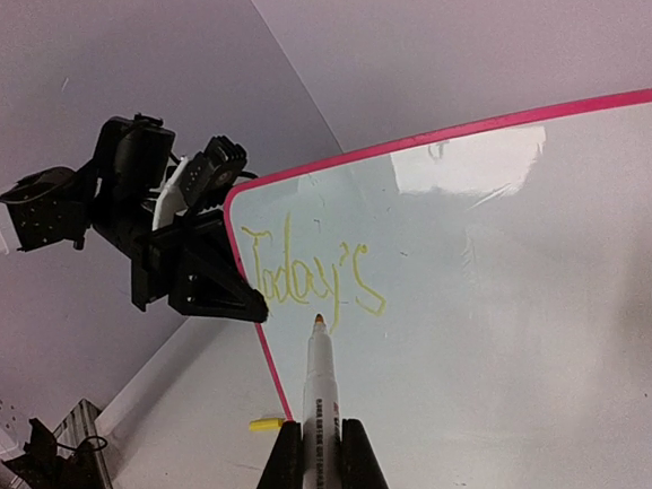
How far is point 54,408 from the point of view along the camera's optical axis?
567mm

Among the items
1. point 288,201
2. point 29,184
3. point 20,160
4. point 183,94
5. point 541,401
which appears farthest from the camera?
point 183,94

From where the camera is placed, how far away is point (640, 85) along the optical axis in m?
0.316

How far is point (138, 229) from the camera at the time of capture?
11.69 inches

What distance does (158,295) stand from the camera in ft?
0.926

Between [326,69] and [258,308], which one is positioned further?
[326,69]

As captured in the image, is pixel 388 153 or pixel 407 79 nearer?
pixel 388 153

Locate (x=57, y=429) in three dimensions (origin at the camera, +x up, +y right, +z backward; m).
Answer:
(-0.360, -0.517, -0.570)

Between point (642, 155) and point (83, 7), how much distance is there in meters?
0.728

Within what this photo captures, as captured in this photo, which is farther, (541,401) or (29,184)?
(29,184)

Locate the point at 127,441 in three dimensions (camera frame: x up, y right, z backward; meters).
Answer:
(-0.316, -0.317, -0.515)

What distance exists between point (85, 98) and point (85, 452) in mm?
583

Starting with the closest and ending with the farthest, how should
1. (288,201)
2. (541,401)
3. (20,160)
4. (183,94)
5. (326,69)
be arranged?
(541,401)
(288,201)
(20,160)
(183,94)
(326,69)

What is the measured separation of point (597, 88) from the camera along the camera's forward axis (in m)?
0.364

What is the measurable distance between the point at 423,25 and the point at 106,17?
0.508 m

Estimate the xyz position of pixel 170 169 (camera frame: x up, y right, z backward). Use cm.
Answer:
(7.0, -14.6, -34.1)

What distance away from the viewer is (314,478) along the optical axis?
0.224 feet

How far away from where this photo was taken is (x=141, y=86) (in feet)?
1.878

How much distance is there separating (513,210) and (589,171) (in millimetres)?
40

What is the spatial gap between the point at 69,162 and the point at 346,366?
0.551 meters

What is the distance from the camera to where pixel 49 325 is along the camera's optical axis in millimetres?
546

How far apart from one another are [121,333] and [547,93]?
0.778 m

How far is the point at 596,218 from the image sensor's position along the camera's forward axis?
0.145 m
